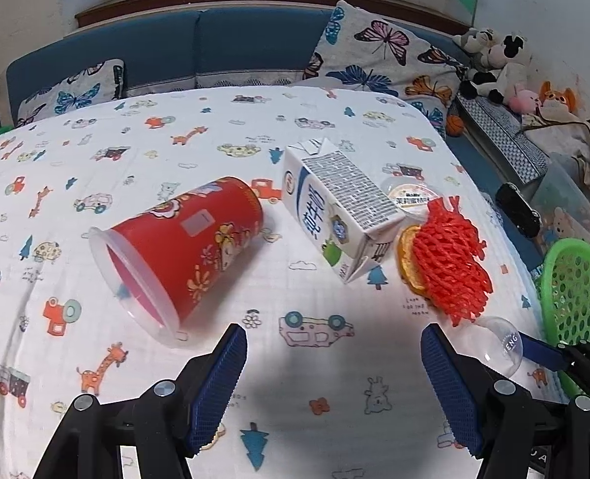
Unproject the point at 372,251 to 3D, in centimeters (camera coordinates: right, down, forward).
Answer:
(5.8, 0.9, 21.9)

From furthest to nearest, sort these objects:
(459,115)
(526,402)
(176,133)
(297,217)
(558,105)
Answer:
(459,115), (558,105), (176,133), (297,217), (526,402)

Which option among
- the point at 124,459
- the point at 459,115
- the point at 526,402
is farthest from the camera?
the point at 459,115

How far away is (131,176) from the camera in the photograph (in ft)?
0.988

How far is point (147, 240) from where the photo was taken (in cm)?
15.5

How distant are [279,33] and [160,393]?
1194 mm

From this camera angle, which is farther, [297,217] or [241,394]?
[297,217]

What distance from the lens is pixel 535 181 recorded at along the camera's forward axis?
0.712m

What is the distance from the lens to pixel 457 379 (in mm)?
71

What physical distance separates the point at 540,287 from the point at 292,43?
1112 millimetres

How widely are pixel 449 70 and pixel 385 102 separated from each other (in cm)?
80.0

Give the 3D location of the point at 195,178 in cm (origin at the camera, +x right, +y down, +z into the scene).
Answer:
(-10.5, -6.4, 30.3)

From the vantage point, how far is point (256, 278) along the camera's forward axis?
236mm

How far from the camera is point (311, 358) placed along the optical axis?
198 millimetres

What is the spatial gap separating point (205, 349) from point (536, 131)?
1118 millimetres

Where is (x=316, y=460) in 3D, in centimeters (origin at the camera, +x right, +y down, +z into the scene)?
(0.9, 13.8, 15.3)

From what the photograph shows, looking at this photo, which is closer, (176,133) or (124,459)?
(124,459)

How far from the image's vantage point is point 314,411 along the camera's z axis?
0.174m

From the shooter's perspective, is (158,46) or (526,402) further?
(158,46)

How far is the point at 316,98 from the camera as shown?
0.444m

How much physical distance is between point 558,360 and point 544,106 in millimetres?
1062

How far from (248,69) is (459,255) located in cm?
111.7

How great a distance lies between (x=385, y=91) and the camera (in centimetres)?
96.1
